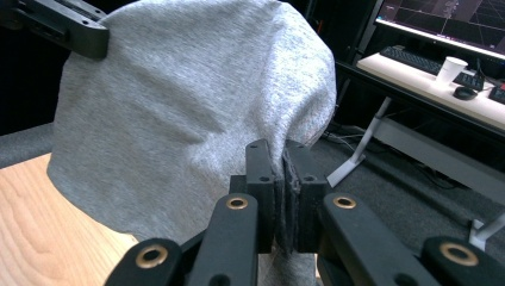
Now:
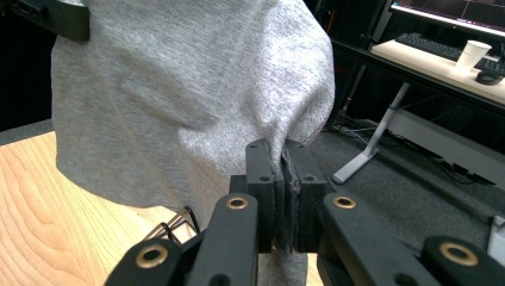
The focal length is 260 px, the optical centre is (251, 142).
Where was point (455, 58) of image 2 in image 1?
[435, 73]
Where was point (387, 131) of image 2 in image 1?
[373, 138]
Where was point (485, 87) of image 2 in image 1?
[462, 103]
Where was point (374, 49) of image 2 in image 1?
[360, 63]
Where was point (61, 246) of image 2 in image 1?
[58, 275]
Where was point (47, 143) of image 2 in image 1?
[40, 167]
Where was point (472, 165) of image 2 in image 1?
[452, 171]
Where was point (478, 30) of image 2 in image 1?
[455, 45]
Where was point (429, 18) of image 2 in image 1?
[411, 33]
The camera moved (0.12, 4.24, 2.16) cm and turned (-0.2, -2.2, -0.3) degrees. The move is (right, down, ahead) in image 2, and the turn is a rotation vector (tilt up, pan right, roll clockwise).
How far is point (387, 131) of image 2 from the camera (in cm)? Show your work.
In image 1: (373, 138)
Lens distortion: small
Without the rotation = (373, 138) rotated by (0.2, 2.2, 0.3) degrees = (385, 138)
Parallax in y = 138 - 131 = 7 px, too small to triangulate
Estimated depth ≈ 188.1 cm
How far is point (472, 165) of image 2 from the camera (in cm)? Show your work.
In image 1: (452, 171)
Lens distortion: small
Without the rotation = (452, 171) rotated by (0.2, 2.2, 0.3) degrees = (468, 172)
Parallax in y = 172 - 165 = 7 px, too small to triangulate
Estimated depth ≈ 129.0 cm
